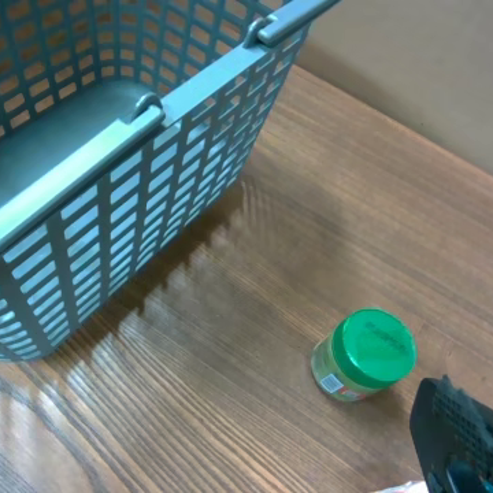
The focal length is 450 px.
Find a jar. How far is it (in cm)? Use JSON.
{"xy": [364, 355], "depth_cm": 37.3}
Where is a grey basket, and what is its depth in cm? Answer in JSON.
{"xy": [0, 141], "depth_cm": 52.7}
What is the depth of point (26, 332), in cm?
31.6
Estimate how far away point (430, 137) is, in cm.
65.2
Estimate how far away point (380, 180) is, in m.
0.595
